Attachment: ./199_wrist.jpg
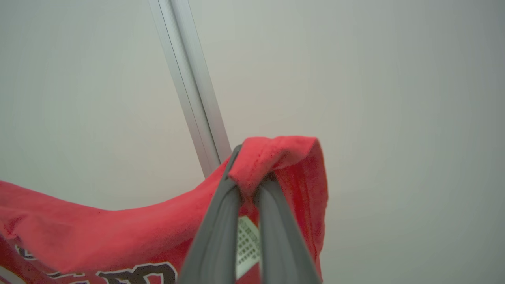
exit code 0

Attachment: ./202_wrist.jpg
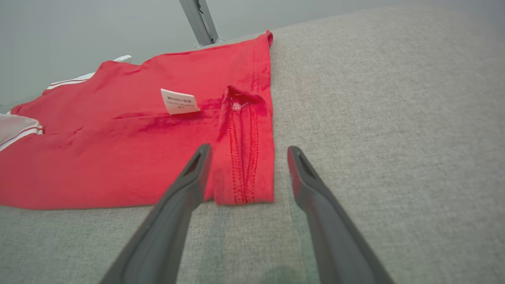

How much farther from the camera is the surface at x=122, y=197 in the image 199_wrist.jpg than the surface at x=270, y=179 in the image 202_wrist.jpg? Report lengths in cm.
32.1 cm
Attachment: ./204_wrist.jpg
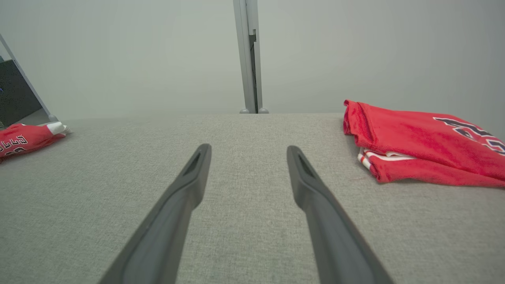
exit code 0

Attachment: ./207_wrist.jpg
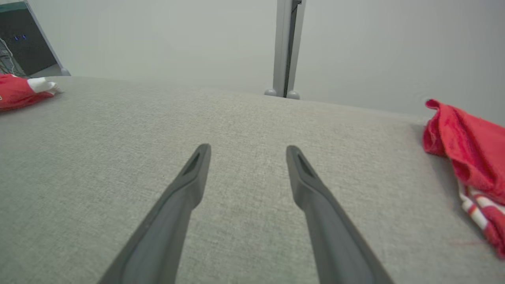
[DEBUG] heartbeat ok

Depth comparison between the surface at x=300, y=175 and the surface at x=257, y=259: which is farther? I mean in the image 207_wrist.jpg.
The surface at x=257, y=259
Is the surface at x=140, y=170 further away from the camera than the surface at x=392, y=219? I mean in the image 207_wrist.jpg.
Yep
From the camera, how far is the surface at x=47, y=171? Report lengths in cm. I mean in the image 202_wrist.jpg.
~17.8 cm
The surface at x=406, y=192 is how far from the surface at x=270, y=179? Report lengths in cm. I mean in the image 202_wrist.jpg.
~8.0 cm
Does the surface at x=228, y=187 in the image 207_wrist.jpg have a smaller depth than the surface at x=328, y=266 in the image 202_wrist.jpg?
Nope
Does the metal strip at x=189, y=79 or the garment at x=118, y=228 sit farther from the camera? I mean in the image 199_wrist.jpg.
The metal strip
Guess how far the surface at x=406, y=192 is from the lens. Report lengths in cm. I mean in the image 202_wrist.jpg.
~10.9 cm
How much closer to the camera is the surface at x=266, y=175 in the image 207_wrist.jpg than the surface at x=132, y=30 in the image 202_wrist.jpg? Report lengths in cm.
36.5 cm
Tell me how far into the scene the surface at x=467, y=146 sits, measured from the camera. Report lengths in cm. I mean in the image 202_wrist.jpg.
~11.6 cm
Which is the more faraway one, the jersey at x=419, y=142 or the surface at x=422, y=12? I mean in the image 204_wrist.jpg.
The surface at x=422, y=12
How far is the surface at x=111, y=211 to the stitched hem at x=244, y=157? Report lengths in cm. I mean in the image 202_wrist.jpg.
~10.7 cm
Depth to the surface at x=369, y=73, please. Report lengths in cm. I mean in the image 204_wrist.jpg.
~58.9 cm
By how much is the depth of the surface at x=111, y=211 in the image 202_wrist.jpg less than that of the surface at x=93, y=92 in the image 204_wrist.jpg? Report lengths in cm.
64.7 cm
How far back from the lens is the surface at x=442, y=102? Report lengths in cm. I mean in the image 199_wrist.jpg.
~30.3 cm
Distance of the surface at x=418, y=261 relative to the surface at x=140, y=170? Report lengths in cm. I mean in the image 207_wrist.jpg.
~22.6 cm
